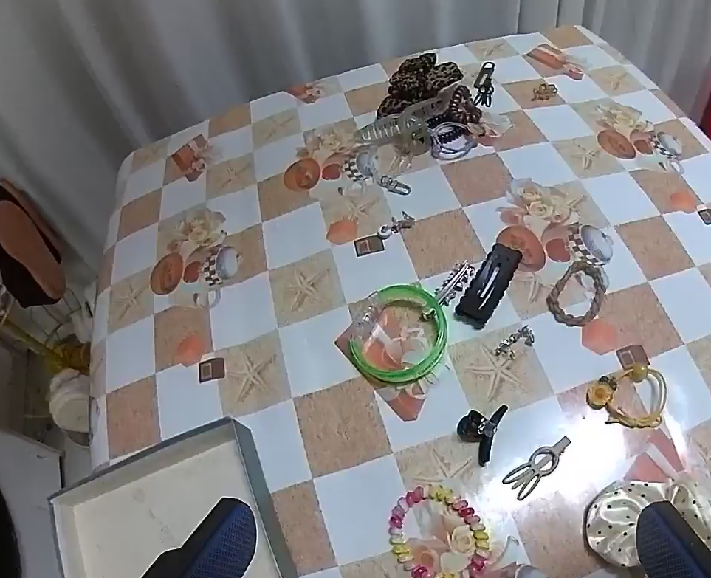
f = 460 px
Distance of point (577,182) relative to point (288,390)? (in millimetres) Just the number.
341
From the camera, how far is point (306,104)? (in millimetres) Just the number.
580
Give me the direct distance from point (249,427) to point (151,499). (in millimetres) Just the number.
108
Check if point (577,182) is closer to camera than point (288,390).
no
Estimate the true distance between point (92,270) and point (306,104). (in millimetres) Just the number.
698
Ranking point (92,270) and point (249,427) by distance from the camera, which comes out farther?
point (92,270)
